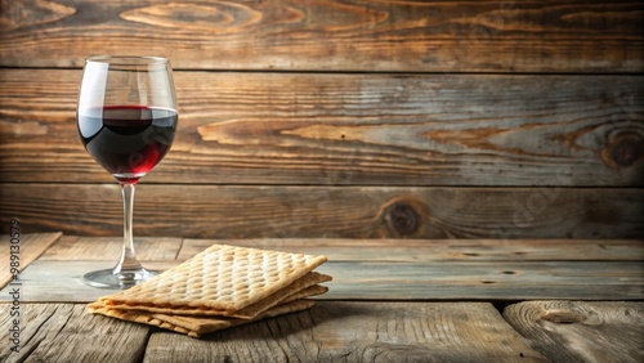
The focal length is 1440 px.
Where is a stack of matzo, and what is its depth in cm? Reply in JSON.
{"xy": [220, 291], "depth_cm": 116.2}
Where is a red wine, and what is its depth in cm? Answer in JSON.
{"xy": [128, 138], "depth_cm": 124.5}
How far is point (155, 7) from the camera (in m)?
1.525
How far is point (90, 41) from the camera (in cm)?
152.2
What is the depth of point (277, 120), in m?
1.554
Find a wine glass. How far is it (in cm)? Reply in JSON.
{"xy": [125, 137], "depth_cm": 124.5}
